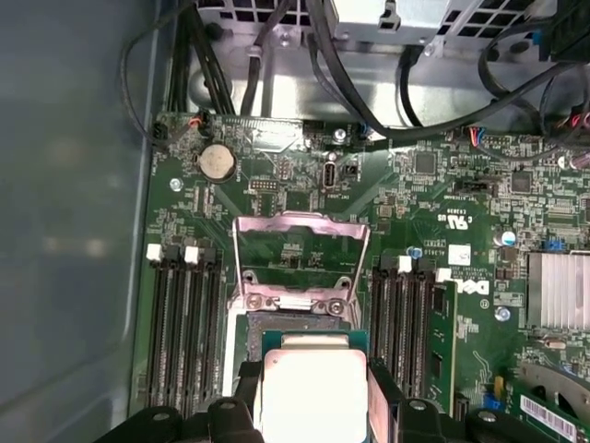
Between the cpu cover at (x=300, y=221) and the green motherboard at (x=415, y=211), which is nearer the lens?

The cpu cover is nearer.

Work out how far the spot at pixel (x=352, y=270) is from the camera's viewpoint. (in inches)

Its depth is about 8.4 inches.

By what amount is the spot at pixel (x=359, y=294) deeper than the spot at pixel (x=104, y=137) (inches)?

1.7 inches.

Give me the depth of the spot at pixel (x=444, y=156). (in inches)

Estimated at 8.6 inches.

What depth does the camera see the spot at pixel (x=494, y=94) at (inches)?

About 8.3 inches from the camera.

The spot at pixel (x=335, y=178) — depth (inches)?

I'd say 8.0 inches.

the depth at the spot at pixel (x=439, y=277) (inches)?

7.6 inches from the camera.

